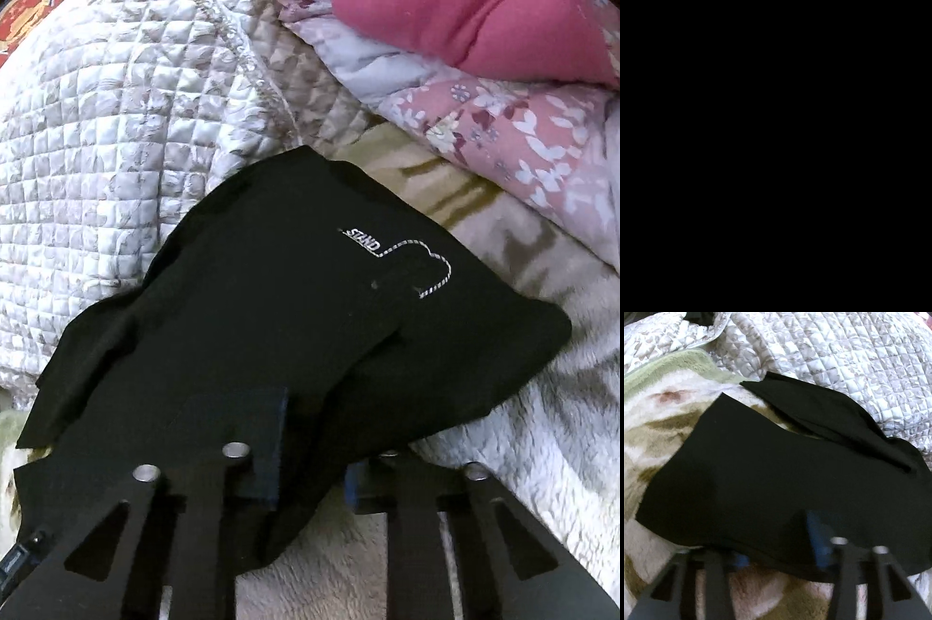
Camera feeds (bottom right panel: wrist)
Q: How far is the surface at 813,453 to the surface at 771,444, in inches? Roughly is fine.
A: Just about 2in.
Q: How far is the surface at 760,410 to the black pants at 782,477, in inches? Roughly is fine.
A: Just about 4in.
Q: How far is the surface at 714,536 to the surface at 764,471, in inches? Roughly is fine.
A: Just about 3in.
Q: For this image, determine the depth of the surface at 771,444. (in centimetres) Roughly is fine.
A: Estimated at 15cm.
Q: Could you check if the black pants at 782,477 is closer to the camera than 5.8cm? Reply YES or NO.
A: NO
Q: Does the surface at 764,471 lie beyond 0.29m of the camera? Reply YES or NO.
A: NO
